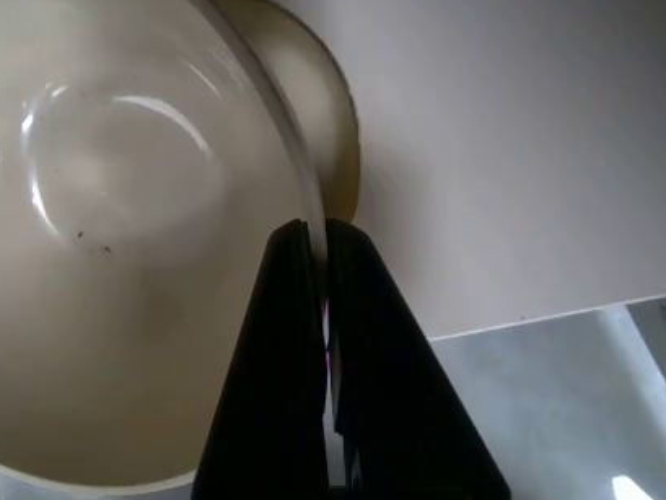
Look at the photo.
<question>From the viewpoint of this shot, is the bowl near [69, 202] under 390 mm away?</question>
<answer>Yes.</answer>
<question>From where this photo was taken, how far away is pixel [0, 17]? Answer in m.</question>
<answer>About 0.141 m.</answer>
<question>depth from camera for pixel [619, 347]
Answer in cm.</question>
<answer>About 54.5 cm.</answer>
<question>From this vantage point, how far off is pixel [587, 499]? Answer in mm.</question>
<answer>About 545 mm.</answer>
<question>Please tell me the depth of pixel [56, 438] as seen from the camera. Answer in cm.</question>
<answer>About 14.9 cm.</answer>
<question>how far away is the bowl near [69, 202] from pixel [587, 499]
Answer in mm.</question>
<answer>About 562 mm.</answer>
